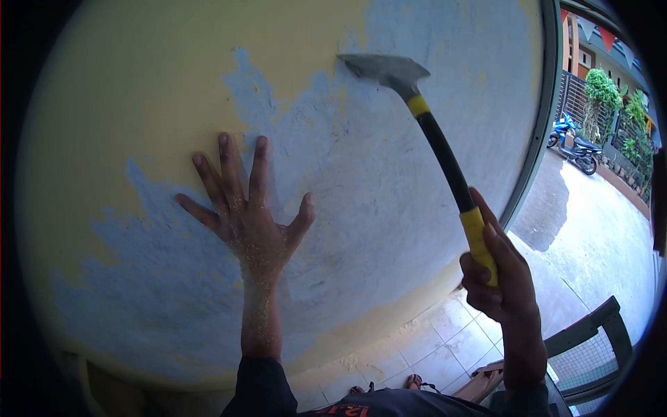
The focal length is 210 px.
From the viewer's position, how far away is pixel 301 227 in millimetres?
238

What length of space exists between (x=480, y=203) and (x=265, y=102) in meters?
0.243

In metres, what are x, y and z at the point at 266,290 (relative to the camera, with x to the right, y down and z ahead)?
(-0.099, 0.115, 0.251)

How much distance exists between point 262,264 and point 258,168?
11.4cm

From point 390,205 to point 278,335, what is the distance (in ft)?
1.018

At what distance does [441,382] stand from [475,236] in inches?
59.97

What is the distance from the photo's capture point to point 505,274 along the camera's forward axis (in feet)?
0.511

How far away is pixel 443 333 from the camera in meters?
1.214

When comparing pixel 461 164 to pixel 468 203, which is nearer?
pixel 468 203

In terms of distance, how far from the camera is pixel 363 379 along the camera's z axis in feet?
3.544

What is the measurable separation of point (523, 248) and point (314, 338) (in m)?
2.259

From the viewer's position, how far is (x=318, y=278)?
1.357 feet

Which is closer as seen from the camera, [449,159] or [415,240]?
[449,159]

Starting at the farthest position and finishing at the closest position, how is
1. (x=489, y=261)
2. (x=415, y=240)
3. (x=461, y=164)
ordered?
(x=415, y=240), (x=461, y=164), (x=489, y=261)

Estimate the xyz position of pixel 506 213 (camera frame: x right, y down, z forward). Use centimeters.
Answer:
(84.7, 5.2, 85.8)

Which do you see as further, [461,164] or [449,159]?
[461,164]

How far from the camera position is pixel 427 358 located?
1.105m

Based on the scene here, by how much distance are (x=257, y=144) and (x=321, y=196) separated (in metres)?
0.117

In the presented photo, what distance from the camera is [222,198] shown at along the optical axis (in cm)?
20.4

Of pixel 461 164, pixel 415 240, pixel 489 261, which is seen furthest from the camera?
pixel 415 240

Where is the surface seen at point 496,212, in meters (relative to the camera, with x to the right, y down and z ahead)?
(0.693, 0.040, 0.771)

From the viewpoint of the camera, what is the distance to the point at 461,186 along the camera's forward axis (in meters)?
0.188

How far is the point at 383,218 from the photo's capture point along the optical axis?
386mm
